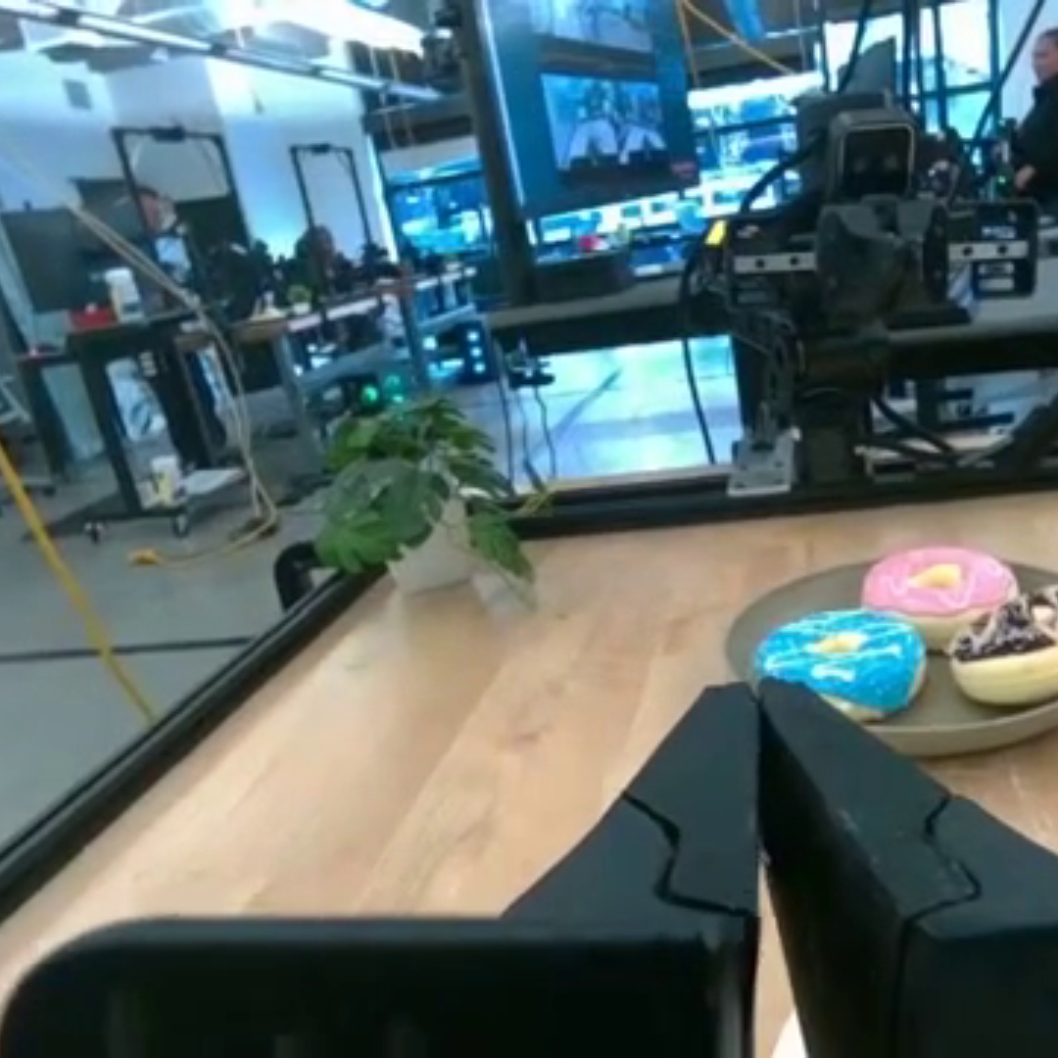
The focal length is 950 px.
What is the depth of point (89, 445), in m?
3.93
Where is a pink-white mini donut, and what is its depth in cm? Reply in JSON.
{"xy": [938, 586], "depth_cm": 51.0}
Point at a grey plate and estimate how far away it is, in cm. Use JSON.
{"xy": [947, 724], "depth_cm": 42.6}
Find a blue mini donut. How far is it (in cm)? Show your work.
Position in the image: (847, 650)
Edge pixels: (784, 630), (917, 684)
Size in pixels = √((917 - 784)² + (684 - 630)²) = 144 px
Physical size ≈ 7.3 cm
Depth = focal length × physical size / size in pixels = 950 × 7.3 / 144 = 48.2 cm
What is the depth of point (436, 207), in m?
4.23
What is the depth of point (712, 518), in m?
0.77
